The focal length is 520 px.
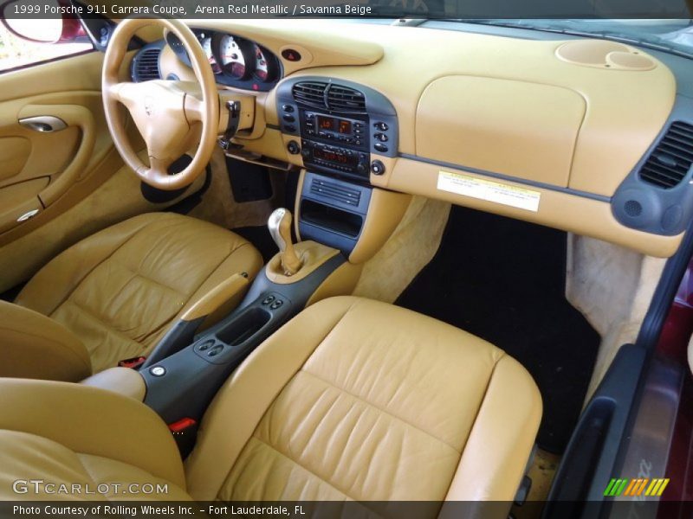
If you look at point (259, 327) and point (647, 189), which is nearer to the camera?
point (647, 189)

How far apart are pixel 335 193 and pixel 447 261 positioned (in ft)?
1.90

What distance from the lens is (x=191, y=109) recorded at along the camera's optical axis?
1376mm

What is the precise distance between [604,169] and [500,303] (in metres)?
0.77

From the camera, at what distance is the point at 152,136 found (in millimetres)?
1476

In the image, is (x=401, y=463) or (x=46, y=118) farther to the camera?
(x=46, y=118)

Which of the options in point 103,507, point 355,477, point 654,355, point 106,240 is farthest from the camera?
point 106,240

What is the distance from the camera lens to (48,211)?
70.6 inches

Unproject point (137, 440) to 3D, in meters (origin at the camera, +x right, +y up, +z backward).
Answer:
(-0.32, -0.27, -0.79)

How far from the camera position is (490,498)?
35.3 inches

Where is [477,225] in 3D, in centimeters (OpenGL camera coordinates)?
(51, 13, -203)

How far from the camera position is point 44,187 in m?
1.78

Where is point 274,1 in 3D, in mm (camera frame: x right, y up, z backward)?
(-261, 934, -1882)

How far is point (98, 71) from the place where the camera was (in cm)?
189

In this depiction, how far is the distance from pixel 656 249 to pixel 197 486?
1.11 metres

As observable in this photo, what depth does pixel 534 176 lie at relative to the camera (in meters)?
1.26

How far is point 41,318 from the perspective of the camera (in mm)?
980

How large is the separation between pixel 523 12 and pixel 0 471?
1.70 m

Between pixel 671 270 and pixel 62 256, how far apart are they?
70.0 inches

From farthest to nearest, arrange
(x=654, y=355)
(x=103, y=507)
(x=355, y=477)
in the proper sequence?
(x=654, y=355), (x=355, y=477), (x=103, y=507)

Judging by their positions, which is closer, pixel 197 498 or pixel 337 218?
pixel 197 498

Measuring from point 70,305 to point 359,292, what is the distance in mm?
929

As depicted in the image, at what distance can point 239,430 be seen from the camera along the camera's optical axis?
108cm
